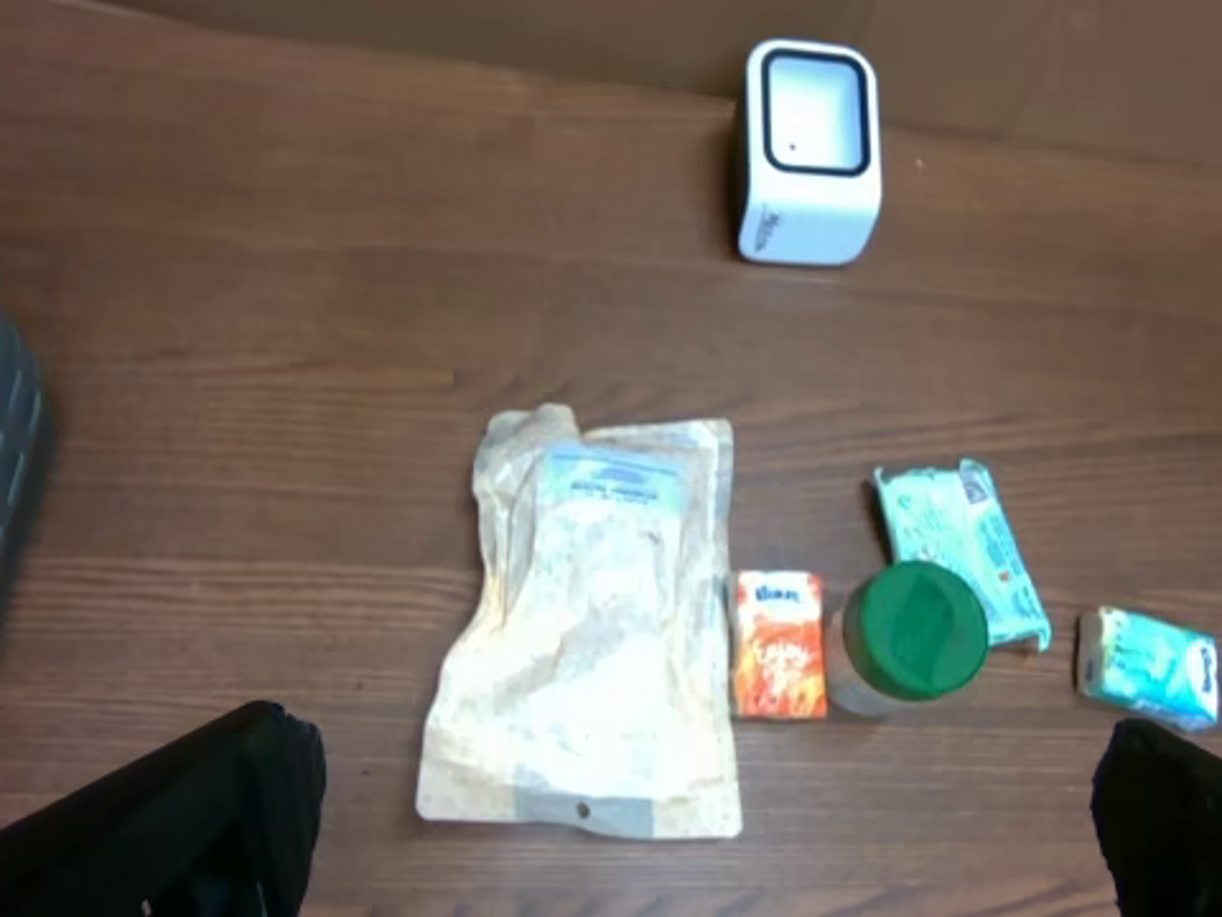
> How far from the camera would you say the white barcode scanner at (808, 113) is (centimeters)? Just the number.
52.9
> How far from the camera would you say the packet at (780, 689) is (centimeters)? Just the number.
42.8
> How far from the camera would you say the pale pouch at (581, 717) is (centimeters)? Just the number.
40.4
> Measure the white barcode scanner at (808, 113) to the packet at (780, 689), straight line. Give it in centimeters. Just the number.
35.7
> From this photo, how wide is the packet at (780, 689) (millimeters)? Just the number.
46
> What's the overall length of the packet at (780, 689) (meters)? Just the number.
0.074
